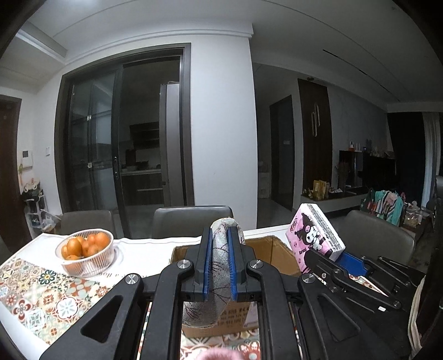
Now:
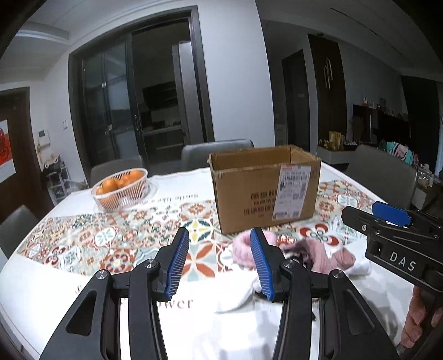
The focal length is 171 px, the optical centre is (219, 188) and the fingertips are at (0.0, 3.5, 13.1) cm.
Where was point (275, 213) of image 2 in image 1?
[247, 322]
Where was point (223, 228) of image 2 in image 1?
[186, 333]
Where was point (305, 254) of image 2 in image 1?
out of view
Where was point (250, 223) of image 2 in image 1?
[217, 332]
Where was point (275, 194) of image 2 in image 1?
[247, 310]
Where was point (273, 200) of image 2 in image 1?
[244, 314]
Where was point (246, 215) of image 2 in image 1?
[211, 326]
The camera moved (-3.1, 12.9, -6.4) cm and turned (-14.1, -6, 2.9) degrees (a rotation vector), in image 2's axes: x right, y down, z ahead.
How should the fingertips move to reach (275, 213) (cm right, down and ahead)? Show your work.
Match in image 1: (247, 322)
Lens distortion: too large to triangulate
Estimated depth ≈ 35.3 cm
Right of the camera ≈ 12.2 cm
Down from the camera ≈ 5.4 cm
Offset = (right, down, depth) - fingertips = (12.2, 5.4, 35.3) - (0.0, 3.5, 13.1) = (12.2, 1.9, 22.2) cm
Between the fingers? no
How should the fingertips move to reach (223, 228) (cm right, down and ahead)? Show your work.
Match in image 1: (186, 333)
Lens distortion: too large to triangulate
Estimated depth ≈ 36.0 cm
Right of the camera ≈ 0.8 cm
Down from the camera ≈ 8.6 cm
Offset = (right, down, depth) - fingertips = (0.8, 8.6, 36.0) - (0.0, 3.5, 13.1) = (0.8, 5.1, 22.9) cm
Between the fingers? no
